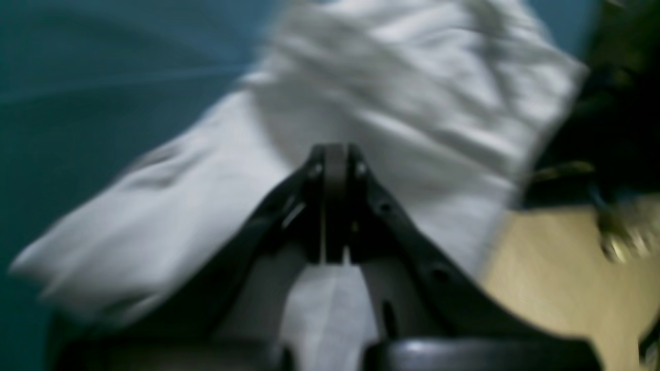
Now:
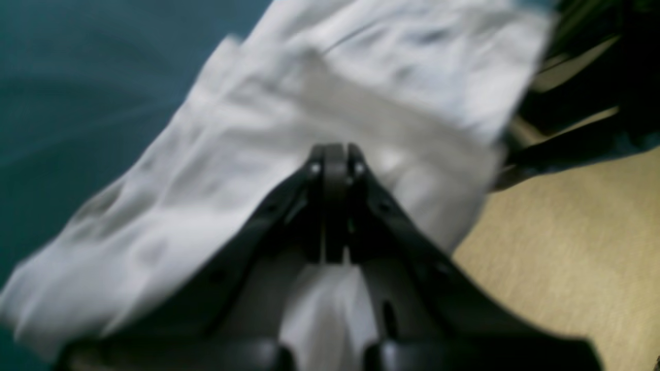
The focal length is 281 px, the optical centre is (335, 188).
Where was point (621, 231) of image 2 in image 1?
[573, 271]
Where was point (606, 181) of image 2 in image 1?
[566, 223]
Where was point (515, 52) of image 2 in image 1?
[548, 88]
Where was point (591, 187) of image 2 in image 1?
[553, 226]
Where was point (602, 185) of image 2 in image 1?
[563, 226]
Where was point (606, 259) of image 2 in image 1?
[557, 294]
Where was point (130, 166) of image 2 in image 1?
[181, 122]
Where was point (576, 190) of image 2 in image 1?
[541, 228]
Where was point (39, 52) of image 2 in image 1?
out of view
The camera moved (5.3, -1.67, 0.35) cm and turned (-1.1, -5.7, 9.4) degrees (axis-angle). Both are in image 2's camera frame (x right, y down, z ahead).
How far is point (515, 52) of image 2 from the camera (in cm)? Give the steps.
Match in image 1: (548, 88)
Lens distortion: small
Corrected for the turn = (548, 88) rotated by (1.1, 5.7, -9.4) degrees = (576, 34)
Parallax in x = 576 - 515 = 61 px
Pixels from centre = 576 - 335 = 241 px
Depth = (focal length * move right - pixels from centre * move ahead) / parallax = (281 * 5.3 - 241 * 0.35) / 61 = (1489.3 - 84.35) / 61 = 1404.95 / 61 = 23.0 cm
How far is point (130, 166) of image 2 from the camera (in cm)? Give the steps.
Match in image 1: (181, 122)
Lens distortion: small
Corrected for the turn = (181, 122) rotated by (1.1, 5.7, -9.4) degrees = (206, 142)
Parallax in x = 206 - 130 = 76 px
Pixels from centre = 206 - 335 = -129 px
Depth = (focal length * move right - pixels from centre * move ahead) / parallax = (281 * 5.3 - (-129) * 0.35) / 76 = (1489.3 - (-45.15)) / 76 = 1534.45 / 76 = 20.2 cm
